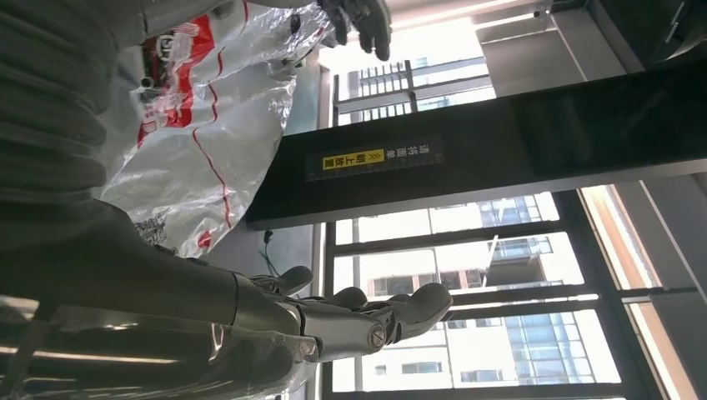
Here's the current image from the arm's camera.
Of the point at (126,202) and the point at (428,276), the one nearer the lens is the point at (126,202).
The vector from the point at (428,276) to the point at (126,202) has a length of 198.9 centimeters.
